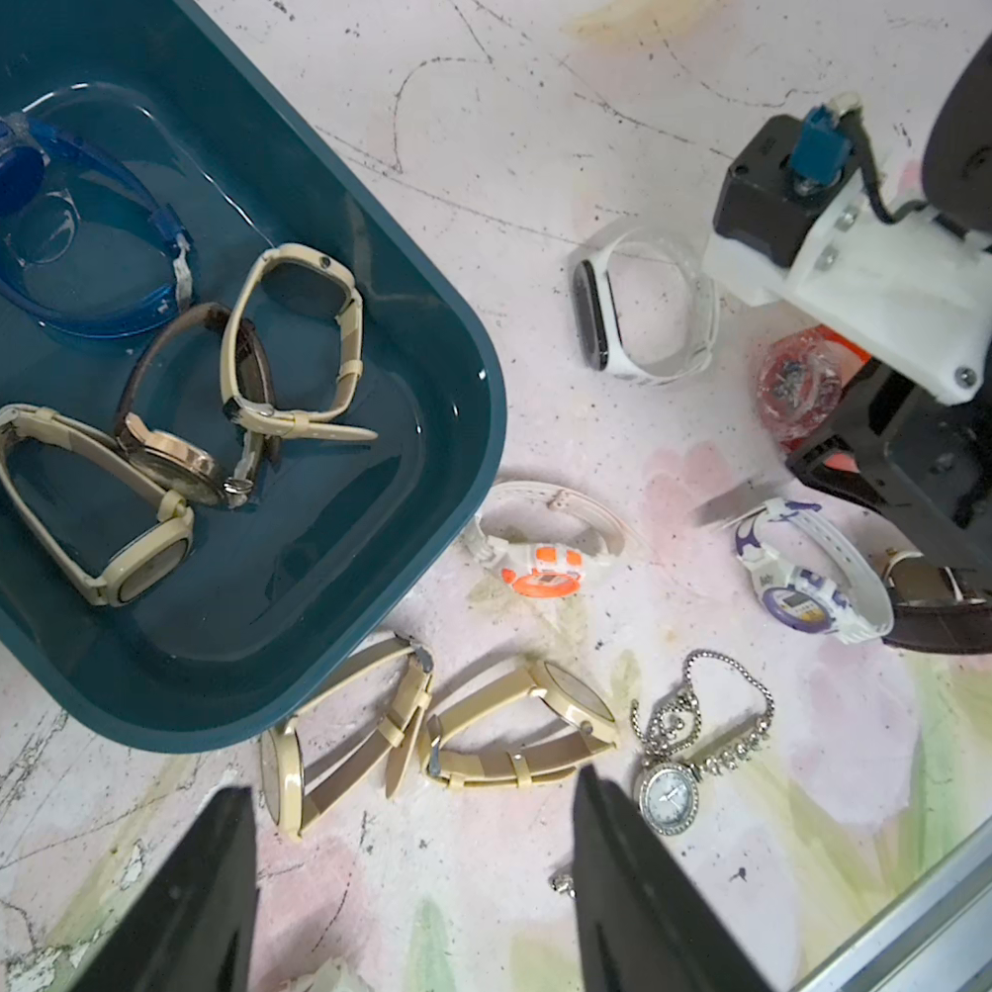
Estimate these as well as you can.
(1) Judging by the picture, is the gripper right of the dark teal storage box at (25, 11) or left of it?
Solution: right
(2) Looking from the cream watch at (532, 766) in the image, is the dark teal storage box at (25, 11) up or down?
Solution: up
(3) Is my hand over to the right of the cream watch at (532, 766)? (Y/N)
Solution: N
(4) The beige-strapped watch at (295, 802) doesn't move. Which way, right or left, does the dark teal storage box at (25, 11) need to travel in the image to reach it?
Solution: right
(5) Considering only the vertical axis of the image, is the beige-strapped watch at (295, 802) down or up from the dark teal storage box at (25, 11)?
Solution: down
